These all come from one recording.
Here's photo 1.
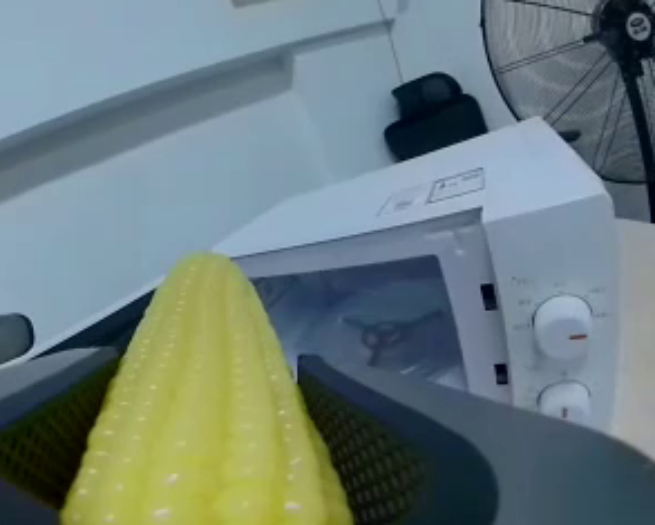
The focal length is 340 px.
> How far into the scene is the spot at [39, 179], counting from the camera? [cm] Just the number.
81.4
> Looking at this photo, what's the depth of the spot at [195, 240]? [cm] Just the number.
115.7
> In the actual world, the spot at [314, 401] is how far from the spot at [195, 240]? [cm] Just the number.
116.9
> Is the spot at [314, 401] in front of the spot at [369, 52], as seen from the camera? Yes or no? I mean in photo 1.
Yes
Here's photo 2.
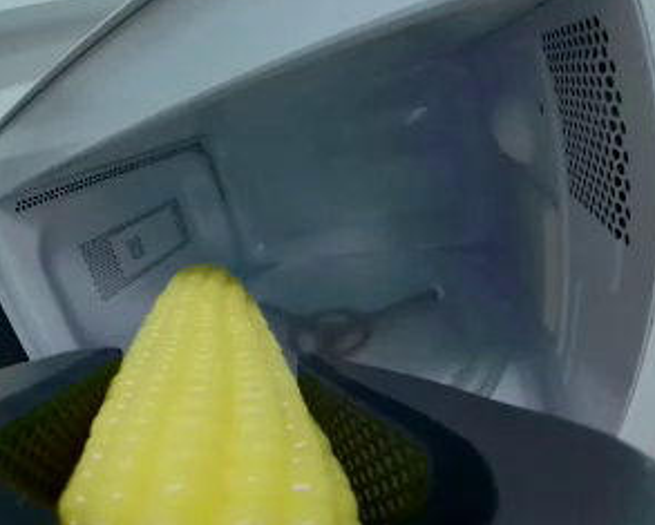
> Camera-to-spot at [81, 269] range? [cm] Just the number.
22.5
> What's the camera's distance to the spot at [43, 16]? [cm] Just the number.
52.6
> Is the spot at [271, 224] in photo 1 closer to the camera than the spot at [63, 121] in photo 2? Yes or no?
No
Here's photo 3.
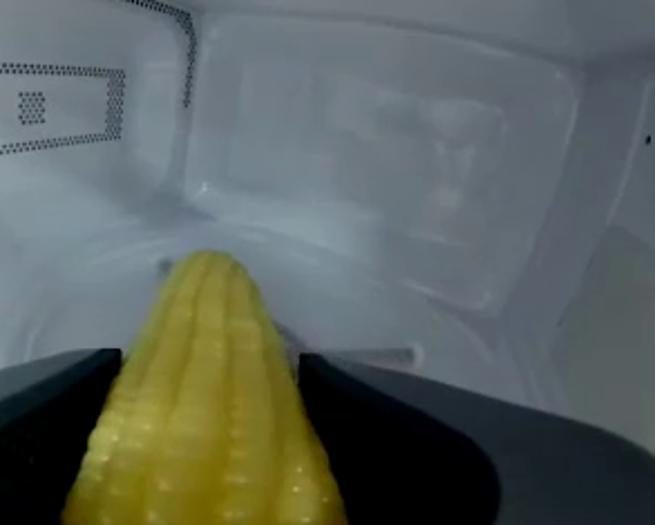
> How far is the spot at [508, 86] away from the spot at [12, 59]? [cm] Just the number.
30.0
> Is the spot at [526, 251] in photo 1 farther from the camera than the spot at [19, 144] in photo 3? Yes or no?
Yes
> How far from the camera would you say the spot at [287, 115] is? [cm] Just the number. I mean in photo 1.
131.6
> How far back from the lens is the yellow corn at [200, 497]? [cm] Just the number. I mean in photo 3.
6.1
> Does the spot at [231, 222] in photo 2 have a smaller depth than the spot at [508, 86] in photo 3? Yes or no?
No
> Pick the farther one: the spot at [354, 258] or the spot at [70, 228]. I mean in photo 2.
spot at [354, 258]
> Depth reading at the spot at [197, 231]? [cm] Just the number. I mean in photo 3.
24.5
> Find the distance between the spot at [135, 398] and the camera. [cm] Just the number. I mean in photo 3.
7.3
